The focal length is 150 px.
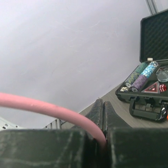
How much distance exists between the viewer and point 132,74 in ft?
1.992

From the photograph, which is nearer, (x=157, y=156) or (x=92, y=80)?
(x=157, y=156)

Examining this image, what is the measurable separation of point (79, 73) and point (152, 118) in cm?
44.2

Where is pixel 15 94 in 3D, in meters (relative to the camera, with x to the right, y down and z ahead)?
(-0.308, 0.047, 0.738)

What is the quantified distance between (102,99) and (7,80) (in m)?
0.431

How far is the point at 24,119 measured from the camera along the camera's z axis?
30.97 inches

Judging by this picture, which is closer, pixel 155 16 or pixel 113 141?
pixel 113 141

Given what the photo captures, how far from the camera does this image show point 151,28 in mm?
635

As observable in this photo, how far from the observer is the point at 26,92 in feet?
2.444

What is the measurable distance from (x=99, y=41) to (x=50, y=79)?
0.984 ft

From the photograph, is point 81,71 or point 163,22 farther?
point 81,71

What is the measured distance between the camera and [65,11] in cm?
67.7

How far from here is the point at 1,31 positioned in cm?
65.5

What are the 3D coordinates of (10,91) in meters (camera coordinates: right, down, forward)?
(-0.327, 0.036, 0.730)

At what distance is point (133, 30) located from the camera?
0.759m

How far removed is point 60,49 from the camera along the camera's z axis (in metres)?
0.718

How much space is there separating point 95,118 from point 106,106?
0.030 meters
